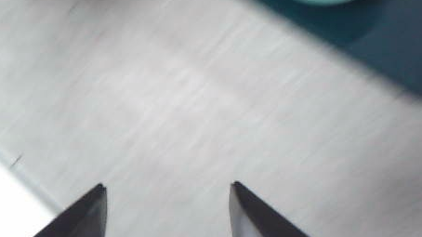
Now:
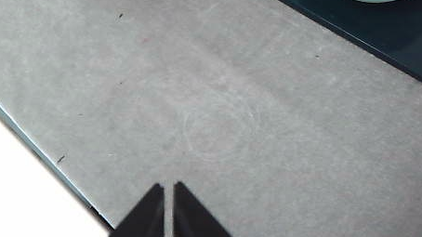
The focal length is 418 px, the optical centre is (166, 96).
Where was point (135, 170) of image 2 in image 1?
[94, 172]
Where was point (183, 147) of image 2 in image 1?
[143, 146]
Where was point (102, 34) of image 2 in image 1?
[55, 28]
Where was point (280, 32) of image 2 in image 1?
[238, 27]
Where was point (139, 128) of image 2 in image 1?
[98, 128]
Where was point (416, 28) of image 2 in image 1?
[369, 22]
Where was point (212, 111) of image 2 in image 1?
[172, 108]
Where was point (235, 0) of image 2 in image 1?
out of view
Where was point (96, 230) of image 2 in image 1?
hidden
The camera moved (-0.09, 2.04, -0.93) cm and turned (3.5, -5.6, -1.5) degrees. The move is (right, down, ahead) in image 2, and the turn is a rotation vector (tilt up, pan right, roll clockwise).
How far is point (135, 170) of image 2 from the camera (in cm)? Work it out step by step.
Same point in image 1: (94, 172)
Lens distortion: small
Corrected for the turn = (94, 172) rotated by (-3.5, 5.6, 1.5) degrees = (133, 196)
Shift in y = 196 - 170 = 26 px
Pixels from centre = 196 - 96 = 100 px
Depth = (focal length * move down - pixels from centre * move ahead) / shift = (418 * 2.04 - 100 * (-0.93)) / 26 = (852.72 - (-93)) / 26 = 945.72 / 26 = 36.4 cm
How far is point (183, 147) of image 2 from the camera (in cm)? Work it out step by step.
Same point in image 1: (143, 146)
Lens distortion: small
Corrected for the turn = (143, 146) rotated by (-3.5, 5.6, 1.5) degrees = (182, 172)
Shift in y = 172 - 147 = 25 px
Pixels from centre = 172 - 96 = 76 px
Depth = (focal length * move down - pixels from centre * move ahead) / shift = (418 * 2.04 - 76 * (-0.93)) / 25 = (852.72 - (-70.68)) / 25 = 923.4 / 25 = 36.9 cm
